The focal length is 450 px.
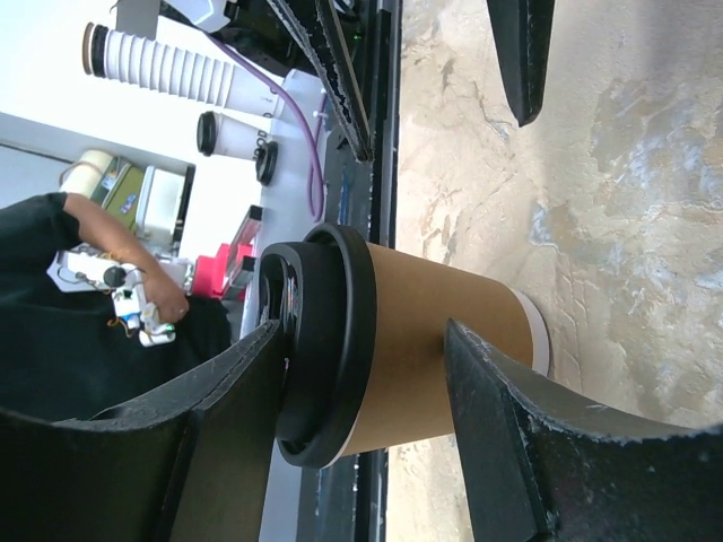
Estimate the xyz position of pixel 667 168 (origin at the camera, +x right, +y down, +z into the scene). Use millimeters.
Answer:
(102, -37, 151)

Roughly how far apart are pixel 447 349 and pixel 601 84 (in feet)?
0.431

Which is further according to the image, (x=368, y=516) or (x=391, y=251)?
(x=368, y=516)

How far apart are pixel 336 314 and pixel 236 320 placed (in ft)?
2.969

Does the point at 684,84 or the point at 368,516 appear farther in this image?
the point at 368,516

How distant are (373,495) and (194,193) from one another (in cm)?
223.6

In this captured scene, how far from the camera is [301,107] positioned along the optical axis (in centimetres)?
68.6

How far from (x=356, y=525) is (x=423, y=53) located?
35.6 centimetres

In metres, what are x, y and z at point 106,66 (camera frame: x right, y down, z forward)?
(-0.450, -0.362, 0.750)

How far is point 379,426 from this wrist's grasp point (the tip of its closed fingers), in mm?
33

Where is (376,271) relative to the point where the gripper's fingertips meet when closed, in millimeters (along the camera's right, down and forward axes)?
(4, -20, 4)

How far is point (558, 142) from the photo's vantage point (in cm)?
19.9

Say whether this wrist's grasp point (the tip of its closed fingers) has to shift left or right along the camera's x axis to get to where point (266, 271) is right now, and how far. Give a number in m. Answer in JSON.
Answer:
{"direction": "left", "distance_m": 0.041}

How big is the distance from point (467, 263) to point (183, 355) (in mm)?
848

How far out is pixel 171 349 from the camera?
93.6 cm

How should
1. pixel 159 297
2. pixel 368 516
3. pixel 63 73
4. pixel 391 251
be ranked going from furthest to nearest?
pixel 63 73, pixel 159 297, pixel 368 516, pixel 391 251

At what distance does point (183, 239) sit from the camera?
2.227 metres

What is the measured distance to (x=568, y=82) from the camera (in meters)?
0.200

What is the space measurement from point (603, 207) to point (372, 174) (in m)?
0.249

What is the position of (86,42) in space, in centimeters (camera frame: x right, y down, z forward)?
(-46.7, -38.7, 72.1)

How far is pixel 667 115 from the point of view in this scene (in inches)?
6.06

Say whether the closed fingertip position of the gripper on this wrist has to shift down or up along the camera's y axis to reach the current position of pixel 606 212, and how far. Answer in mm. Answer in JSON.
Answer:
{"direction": "up", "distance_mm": 43}

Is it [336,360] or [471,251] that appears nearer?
[336,360]

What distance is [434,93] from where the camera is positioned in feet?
1.054

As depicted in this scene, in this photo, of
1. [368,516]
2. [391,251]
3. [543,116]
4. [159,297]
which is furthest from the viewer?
[159,297]

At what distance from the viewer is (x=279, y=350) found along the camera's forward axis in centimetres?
13.5

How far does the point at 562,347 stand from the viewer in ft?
0.586
